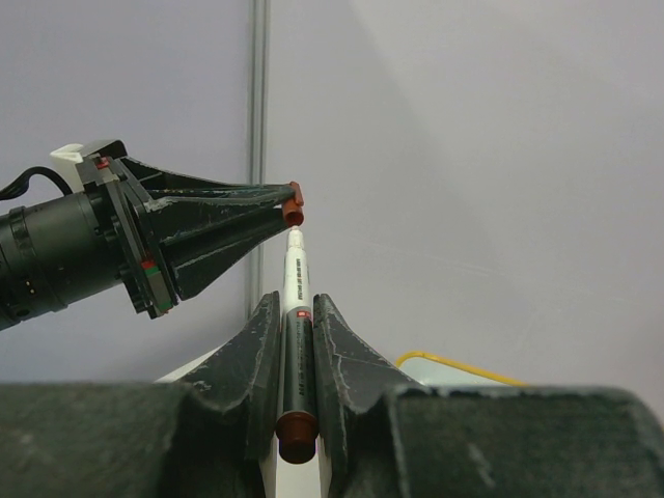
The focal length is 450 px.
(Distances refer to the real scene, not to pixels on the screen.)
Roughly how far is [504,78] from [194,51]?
512mm

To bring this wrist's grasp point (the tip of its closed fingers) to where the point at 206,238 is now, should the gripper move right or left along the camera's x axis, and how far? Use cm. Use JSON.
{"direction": "left", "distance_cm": 5.5}

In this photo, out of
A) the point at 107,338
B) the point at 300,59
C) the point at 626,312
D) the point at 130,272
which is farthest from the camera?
the point at 300,59

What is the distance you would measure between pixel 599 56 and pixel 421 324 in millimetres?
499

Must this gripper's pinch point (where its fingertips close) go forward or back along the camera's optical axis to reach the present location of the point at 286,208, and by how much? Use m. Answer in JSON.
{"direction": "forward", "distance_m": 0.098}

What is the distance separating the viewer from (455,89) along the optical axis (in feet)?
2.390

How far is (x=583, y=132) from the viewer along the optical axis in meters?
0.655

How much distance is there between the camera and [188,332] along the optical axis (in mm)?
900

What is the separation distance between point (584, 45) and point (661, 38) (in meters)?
0.083

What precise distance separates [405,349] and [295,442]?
31.99 inches

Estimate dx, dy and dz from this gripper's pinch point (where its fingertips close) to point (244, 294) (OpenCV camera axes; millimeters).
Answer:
(-194, 88, 885)

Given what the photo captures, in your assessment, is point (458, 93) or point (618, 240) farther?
point (458, 93)

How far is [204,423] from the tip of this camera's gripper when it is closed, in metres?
0.105

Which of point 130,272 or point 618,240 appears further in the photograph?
point 618,240

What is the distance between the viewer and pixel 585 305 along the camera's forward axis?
2.313 ft

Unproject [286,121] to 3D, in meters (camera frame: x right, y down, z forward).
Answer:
(-0.093, -0.257, 0.903)

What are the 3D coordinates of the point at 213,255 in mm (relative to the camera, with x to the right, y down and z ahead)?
(-64, 4, 236)

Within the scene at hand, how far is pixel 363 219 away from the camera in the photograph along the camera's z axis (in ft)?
2.836

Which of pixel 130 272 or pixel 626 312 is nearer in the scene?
pixel 130 272

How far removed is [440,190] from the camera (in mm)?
779

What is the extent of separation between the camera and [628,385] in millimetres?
700

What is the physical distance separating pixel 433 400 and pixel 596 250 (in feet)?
2.464

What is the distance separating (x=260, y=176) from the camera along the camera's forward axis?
96.4cm

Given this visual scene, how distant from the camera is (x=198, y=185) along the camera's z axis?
263 mm

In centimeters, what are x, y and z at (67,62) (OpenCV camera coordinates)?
(-36.2, -25.5, 58.8)

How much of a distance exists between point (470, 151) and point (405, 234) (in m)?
0.183

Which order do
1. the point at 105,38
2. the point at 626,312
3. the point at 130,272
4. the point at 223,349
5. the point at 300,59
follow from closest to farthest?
the point at 223,349, the point at 130,272, the point at 105,38, the point at 626,312, the point at 300,59
